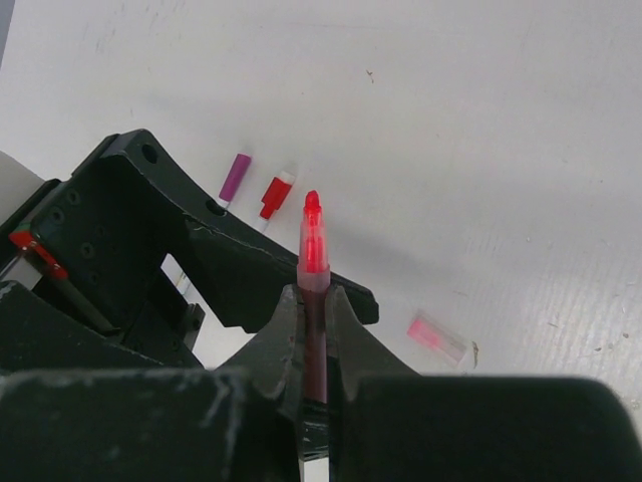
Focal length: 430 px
Range to the point at (573, 388)? Answer in centimeters.
3.4 centimeters or so.
Depth estimate for the point at (140, 358), please. Answer in centimeters.
The camera is 12.7 centimeters from the point at (140, 358).
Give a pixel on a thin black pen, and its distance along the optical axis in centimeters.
I can't see the thin black pen here.
Point to a red pen.
(312, 242)
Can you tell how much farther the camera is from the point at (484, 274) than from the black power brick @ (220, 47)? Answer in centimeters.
The camera can't see the black power brick from here.
